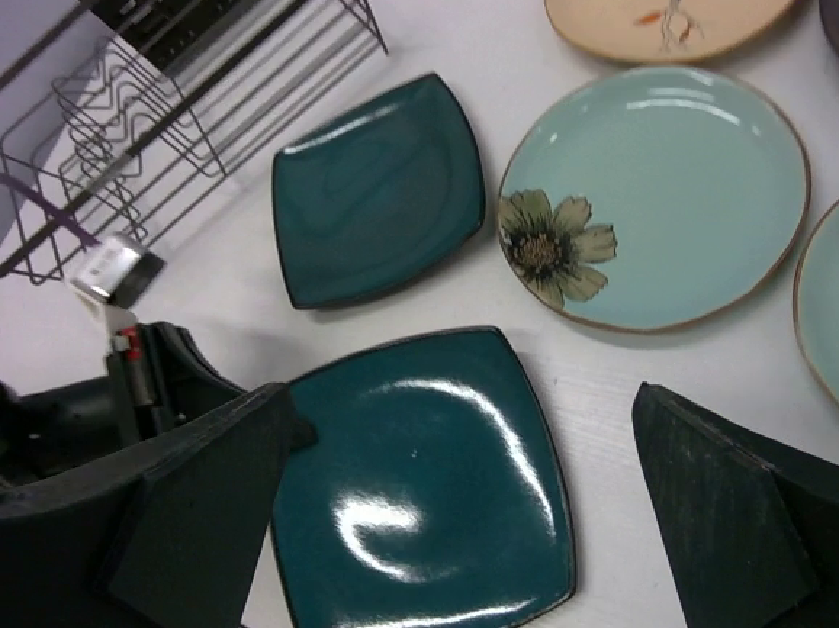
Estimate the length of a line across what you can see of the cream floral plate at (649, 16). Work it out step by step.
Real size: about 16.4 cm
Edge pixels: (549, 15), (778, 15)
Apparent size = 778 - 549 = 229 px
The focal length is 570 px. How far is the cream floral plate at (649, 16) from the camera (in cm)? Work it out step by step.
Depth = focal length * real size / apparent size = 570 * 16.4 / 229 = 40.8 cm
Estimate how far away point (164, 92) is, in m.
0.65
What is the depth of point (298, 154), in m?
0.50
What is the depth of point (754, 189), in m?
0.36
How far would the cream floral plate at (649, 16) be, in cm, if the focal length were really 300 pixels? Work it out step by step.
Depth = focal length * real size / apparent size = 300 * 16.4 / 229 = 21.5 cm
